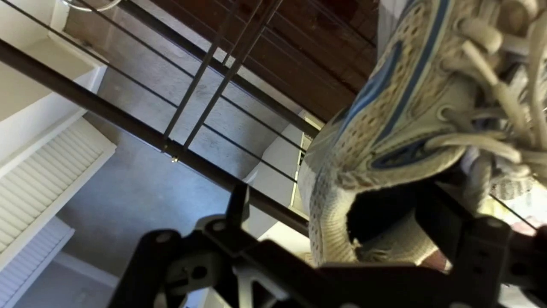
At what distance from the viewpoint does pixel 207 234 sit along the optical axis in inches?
4.38

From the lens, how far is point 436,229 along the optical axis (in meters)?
0.14

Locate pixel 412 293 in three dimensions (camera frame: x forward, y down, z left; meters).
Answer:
(0.085, 0.037, -0.037)

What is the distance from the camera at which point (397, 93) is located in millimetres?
131

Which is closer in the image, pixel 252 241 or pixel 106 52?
pixel 252 241

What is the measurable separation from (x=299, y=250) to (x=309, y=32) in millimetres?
660

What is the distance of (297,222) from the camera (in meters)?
0.28

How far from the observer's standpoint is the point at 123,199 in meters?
1.74

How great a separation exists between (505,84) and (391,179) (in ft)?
0.18

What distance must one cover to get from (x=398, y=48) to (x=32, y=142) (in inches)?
53.24

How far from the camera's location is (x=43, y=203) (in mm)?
1185

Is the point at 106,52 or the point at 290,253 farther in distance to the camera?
the point at 106,52

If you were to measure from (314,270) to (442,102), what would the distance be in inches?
3.44

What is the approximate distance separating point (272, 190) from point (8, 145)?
34.51 inches

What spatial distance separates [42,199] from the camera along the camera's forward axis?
46.74 inches

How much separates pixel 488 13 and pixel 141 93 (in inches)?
58.91

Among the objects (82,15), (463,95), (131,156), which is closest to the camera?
(463,95)

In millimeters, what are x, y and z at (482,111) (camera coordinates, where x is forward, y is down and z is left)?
(121, -17, -80)

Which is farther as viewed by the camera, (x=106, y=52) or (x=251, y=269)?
(x=106, y=52)

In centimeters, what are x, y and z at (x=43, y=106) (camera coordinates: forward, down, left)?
(105.0, -16.7, 77.7)

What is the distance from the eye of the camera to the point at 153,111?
147.0 centimetres

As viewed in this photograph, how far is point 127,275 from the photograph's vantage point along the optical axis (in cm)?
9.0

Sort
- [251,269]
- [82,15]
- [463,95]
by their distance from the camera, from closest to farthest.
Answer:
1. [251,269]
2. [463,95]
3. [82,15]
